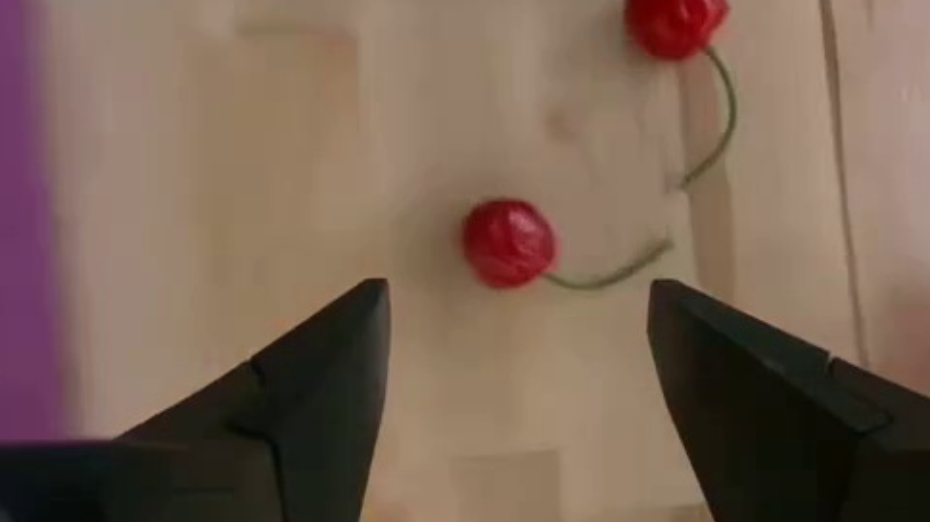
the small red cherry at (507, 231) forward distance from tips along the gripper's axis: 55 millimetres
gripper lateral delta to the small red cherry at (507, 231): 3 millimetres to the left
